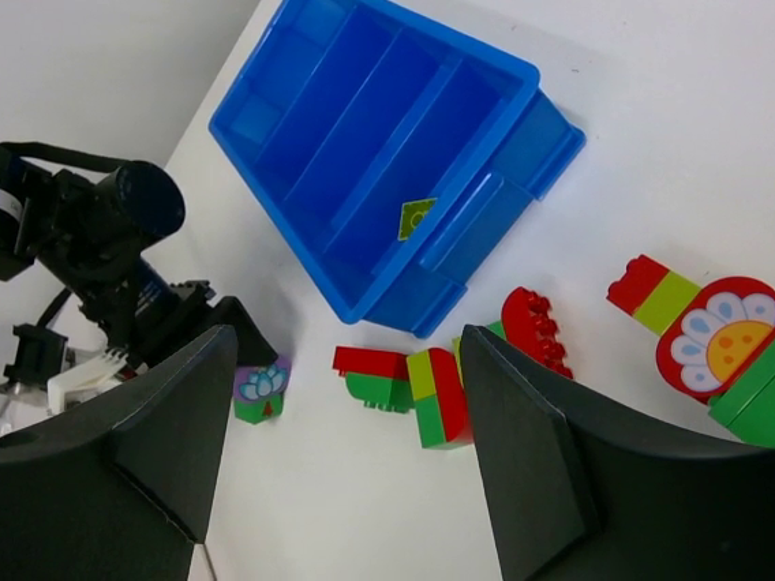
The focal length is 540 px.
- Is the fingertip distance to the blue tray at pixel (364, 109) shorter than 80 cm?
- Yes
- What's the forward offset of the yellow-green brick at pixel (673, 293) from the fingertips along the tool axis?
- 8.4 cm
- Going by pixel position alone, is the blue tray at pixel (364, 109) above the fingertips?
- Yes
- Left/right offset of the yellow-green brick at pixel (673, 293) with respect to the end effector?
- Right by 16.6 cm
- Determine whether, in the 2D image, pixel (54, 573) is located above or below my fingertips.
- Below
